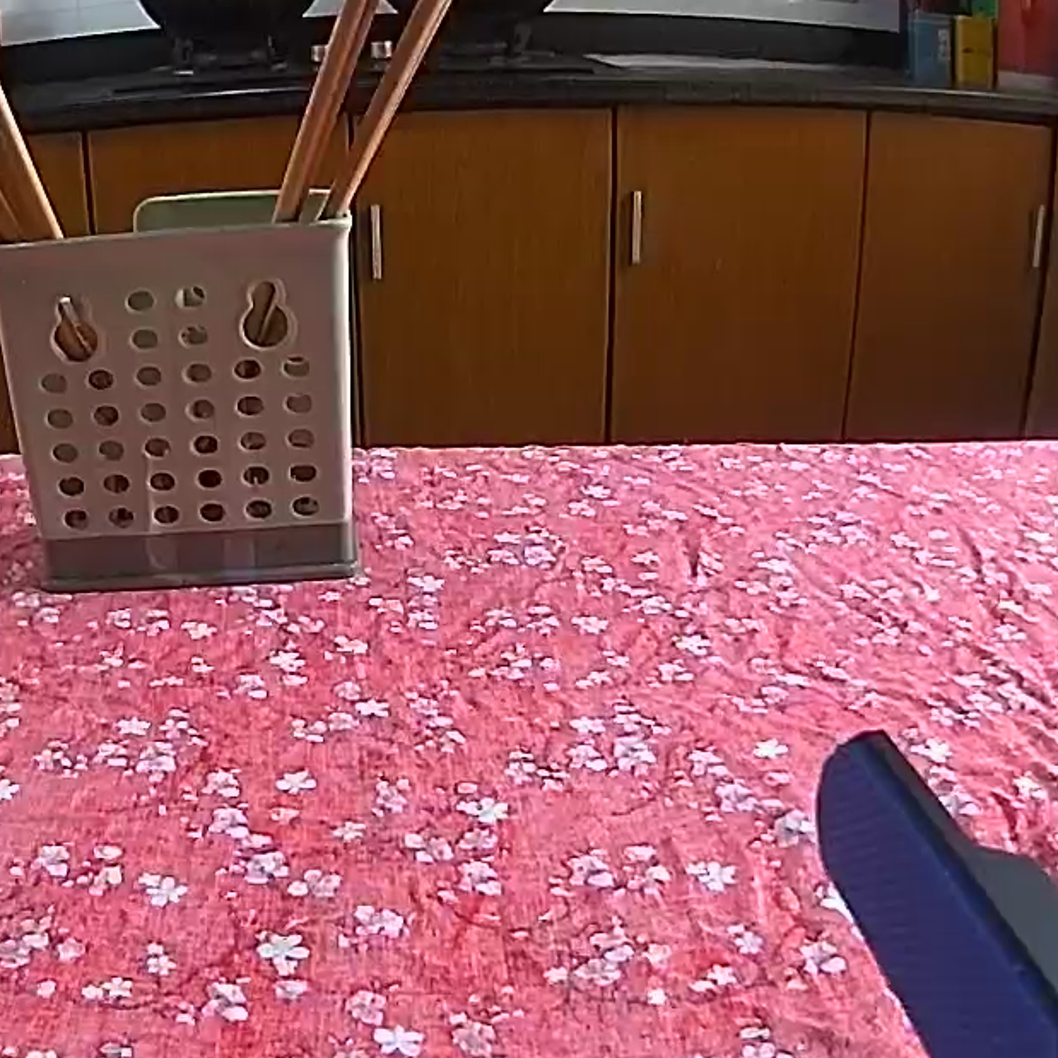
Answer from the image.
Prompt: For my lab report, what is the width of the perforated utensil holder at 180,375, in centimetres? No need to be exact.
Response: approximately 13 centimetres

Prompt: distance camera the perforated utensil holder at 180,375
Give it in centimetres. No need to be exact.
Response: approximately 38 centimetres

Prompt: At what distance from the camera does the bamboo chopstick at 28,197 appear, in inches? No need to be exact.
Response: approximately 14 inches

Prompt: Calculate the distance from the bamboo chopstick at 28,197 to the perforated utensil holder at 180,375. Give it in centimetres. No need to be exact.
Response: approximately 9 centimetres

